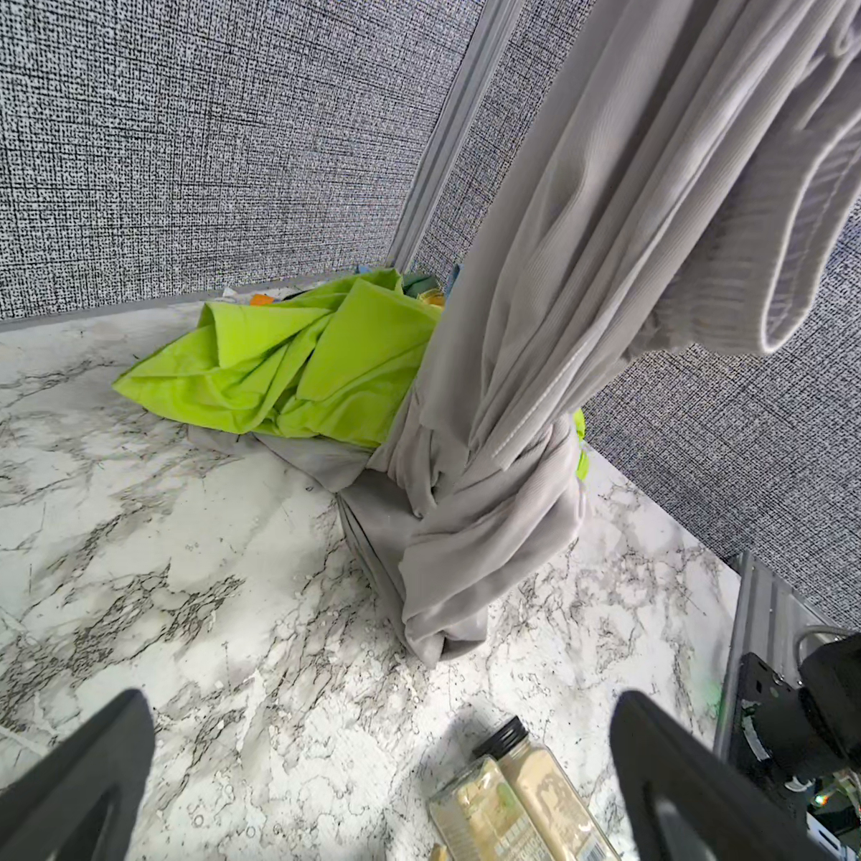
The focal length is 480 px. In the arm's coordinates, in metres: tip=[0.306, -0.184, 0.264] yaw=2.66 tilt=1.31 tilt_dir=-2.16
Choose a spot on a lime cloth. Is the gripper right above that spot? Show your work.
Lime cloth: at (290, 356)
Where the gripper would land: below the picture
Offset right in the picture ≈ -0.017 m
Offset up in the picture ≈ 0.325 m
Picture right, in the arm's axes = (cos(yaw), sin(yaw)) = (cos(2.66), sin(2.66)) = (-0.886, 0.463)
Picture up, in the arm's axes = (-sin(yaw), cos(yaw)) = (-0.463, -0.886)
Move = offset right × picture right + offset up × picture up = -0.017 × (-0.886, 0.463) + 0.325 × (-0.463, -0.886) = (-0.135, -0.296) m
Target = tip + move = (0.306, -0.184) + (-0.135, -0.296) = (0.171, -0.480) m
Length of the move = √((-0.135)² + (-0.296)²) = 0.325 m
Lined up (within 0.02 m)? 0.325 ≥ 0.02, so no
